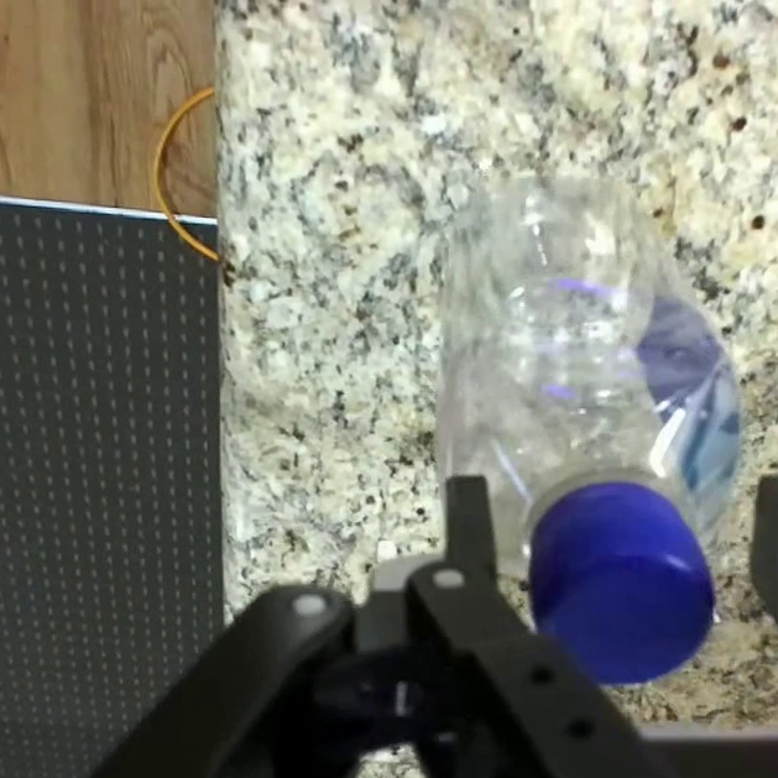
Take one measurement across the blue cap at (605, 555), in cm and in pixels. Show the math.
Real size ~ 3.3 cm
Endpoints: (579, 489), (655, 678)
Size in the image = sqrt((655 - 579)**2 + (678 - 489)**2) = 204 px
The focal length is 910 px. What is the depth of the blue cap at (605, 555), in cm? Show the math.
Distance from the camera = focal length * real size / size in the image = 910 * 3.3 / 204 = 14.7 cm
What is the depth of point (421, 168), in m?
0.293
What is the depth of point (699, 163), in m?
0.293
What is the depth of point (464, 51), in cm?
27.6
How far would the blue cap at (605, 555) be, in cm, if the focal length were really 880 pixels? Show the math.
Distance from the camera = focal length * real size / size in the image = 880 * 3.3 / 204 = 14.2 cm
